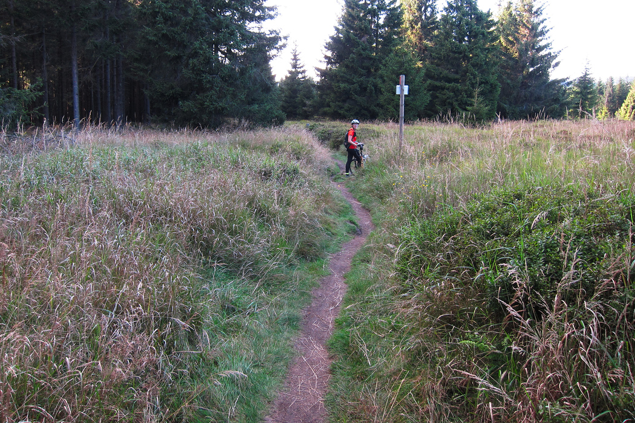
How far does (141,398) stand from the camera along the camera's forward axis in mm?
2553

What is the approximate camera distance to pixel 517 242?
10.4 feet

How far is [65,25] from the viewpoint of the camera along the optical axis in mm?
19781

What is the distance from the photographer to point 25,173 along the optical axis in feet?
17.8

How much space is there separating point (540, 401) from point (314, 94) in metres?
41.4

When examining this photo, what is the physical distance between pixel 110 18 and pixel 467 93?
89.7ft

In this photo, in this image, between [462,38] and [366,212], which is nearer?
[366,212]

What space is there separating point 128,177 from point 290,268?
2856 mm

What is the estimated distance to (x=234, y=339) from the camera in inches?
142

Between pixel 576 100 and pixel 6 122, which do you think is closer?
pixel 6 122

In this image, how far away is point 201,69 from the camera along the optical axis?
15.8 metres

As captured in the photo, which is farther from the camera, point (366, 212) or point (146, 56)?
point (146, 56)

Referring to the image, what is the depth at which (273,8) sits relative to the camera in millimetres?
20141

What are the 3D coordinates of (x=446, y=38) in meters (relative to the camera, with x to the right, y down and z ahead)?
(11.59, -15.62, 33.19)

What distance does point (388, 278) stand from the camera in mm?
4480

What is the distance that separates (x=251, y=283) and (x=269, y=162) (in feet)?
14.7

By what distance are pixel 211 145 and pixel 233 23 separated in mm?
9388

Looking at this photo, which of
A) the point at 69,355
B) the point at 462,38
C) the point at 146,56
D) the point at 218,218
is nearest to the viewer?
the point at 69,355

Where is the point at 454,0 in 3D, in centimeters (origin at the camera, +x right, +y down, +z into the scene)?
(1212, -1870, 3256)

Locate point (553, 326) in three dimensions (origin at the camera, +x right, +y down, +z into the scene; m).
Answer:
(1.56, 0.76, 2.43)

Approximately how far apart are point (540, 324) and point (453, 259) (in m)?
1.18

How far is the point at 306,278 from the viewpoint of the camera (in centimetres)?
526

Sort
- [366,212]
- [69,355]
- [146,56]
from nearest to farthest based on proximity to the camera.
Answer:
[69,355], [366,212], [146,56]
